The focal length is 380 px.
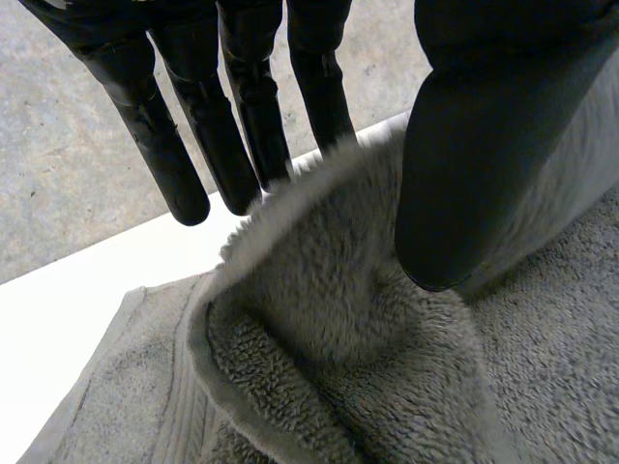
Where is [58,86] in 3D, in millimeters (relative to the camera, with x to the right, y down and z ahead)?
(-349, -206, 521)

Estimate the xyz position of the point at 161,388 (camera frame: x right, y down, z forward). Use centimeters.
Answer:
(-7.5, 7.7, 18.9)

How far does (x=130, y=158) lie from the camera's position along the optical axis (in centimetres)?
58.2

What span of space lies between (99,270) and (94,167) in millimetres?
164

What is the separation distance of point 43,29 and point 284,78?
359mm

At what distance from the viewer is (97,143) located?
1.828 ft

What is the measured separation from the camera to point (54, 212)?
0.547 m

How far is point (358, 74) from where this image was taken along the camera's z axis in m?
0.757

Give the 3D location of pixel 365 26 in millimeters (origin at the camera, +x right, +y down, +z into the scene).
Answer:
(108, -412, 743)

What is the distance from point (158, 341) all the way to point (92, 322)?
0.241 meters

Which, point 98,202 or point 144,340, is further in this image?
point 98,202

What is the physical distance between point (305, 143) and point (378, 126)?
169 mm

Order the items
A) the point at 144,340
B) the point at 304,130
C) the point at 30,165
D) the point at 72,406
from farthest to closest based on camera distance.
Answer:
the point at 304,130, the point at 30,165, the point at 144,340, the point at 72,406

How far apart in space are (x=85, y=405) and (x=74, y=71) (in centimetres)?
50.9

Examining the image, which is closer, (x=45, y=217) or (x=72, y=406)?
(x=72, y=406)

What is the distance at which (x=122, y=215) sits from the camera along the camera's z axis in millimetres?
592

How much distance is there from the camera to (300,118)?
2.332 feet

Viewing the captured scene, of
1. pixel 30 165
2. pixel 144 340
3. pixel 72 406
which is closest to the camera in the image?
pixel 72 406

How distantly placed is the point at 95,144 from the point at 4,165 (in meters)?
0.115

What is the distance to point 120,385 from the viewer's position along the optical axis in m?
0.200

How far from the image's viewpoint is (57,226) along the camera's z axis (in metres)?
0.552

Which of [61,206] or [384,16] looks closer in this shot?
[61,206]

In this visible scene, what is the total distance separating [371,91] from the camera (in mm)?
781
